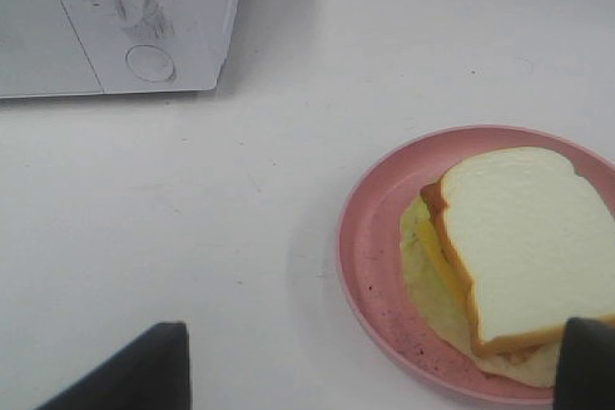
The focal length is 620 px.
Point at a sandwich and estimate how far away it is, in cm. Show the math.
Location: (516, 248)
Endpoints: (435, 332), (609, 212)
Apparent size = √((609 - 435)² + (332 - 212)²) = 211 px
True size ≈ 12.7 cm
Distance = focal length · true size / apparent size = 620 · 12.7 / 211 = 37.3 cm
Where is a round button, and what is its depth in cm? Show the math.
Location: (149, 63)
Endpoints: (127, 63), (173, 63)
Apparent size = 173 - 127 = 46 px
True size ≈ 3.6 cm
Distance = focal length · true size / apparent size = 620 · 3.6 / 46 = 48.5 cm
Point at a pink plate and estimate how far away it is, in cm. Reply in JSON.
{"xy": [368, 257], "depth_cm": 41.5}
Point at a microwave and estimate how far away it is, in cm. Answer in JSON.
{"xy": [88, 10], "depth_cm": 46.0}
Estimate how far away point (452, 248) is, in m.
0.366
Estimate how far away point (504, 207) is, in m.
0.382
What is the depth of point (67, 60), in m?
0.494
